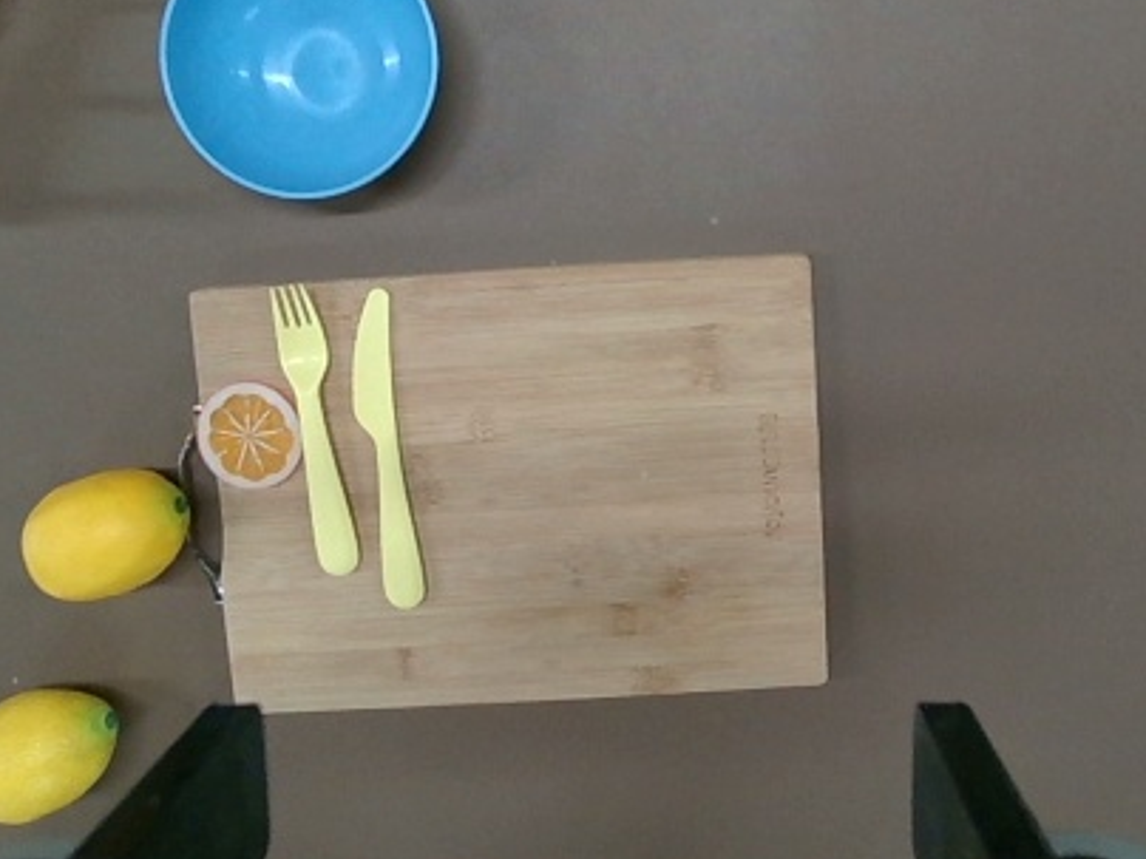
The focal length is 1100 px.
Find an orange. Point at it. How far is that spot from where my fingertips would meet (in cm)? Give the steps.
Where the fingertips would meet: at (592, 728), depth ≈ 16.4 cm
Orange: at (245, 420), depth ≈ 58.0 cm
Forward = object depth - fingertip depth = 58.0 - 16.4 = 41.6 cm
Right of the fingertips ≈ -21.0 cm
Down from the fingertips ≈ -0.5 cm
Straight-line distance = sqrt(forward^2 + right^2 + down^2) = sqrt(41.6^2 + (-21.0)^2 + (-0.5)^2) = 46.6 cm
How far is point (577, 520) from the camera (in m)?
0.59
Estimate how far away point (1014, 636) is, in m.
0.61
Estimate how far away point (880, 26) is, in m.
0.58
